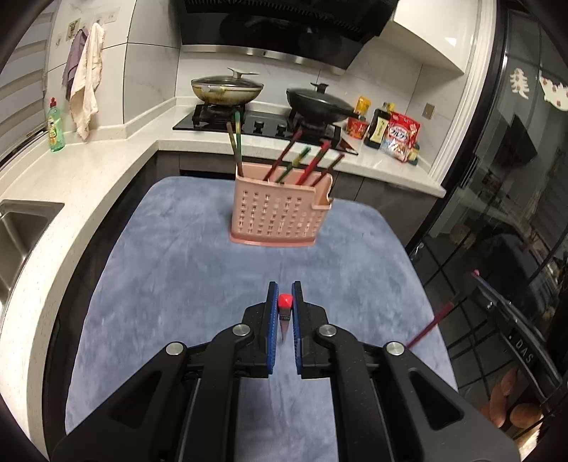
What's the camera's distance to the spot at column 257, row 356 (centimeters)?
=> 6.8 cm
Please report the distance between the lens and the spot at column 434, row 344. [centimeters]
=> 33.2 cm
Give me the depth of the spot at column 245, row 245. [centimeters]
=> 42.7 cm
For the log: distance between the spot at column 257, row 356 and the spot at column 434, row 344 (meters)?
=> 0.461 m
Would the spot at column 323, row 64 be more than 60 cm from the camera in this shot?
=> yes
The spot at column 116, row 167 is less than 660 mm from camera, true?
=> yes
